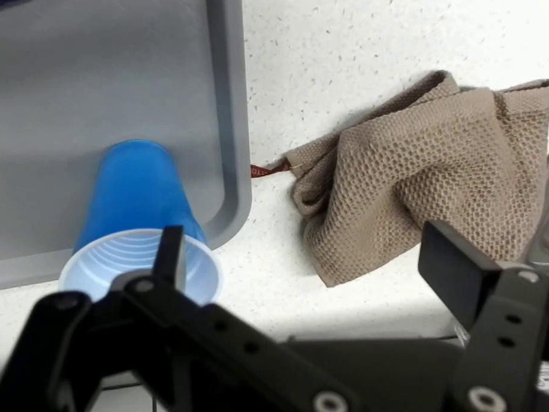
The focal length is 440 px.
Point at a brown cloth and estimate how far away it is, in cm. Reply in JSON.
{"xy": [432, 171], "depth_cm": 34.6}
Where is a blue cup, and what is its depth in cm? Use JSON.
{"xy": [135, 190], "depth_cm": 26.2}
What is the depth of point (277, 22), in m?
0.295
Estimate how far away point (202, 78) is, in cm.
30.6
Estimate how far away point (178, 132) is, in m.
0.328
